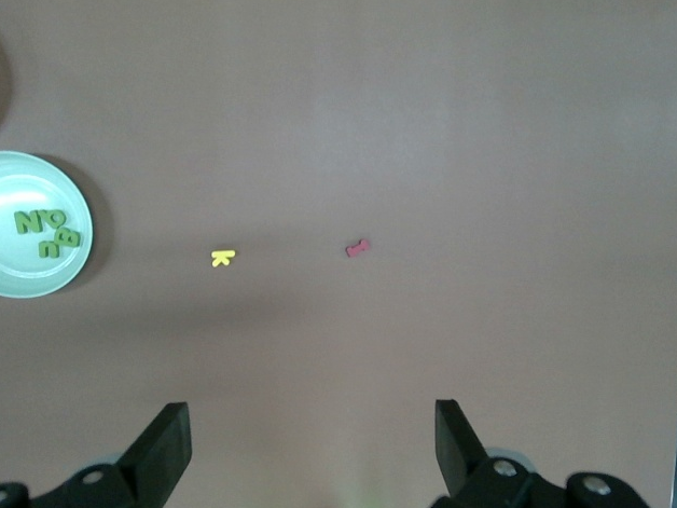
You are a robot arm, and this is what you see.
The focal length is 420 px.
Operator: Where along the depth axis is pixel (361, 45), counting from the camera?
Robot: Depth: 22.9 inches.
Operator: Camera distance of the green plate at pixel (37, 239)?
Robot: That's 23.0 inches.
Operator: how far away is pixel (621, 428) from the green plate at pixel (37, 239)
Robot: Looks like 39.3 inches.
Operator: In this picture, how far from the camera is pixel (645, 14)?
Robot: About 23.9 inches.
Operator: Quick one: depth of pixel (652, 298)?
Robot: Roughly 27.2 inches.
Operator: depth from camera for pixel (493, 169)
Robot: Pixel (493, 169) sits about 24.7 inches away.
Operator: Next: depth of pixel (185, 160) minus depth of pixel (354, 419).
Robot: -3.7 inches, approximately.
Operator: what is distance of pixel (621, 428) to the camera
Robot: Maybe 28.9 inches.
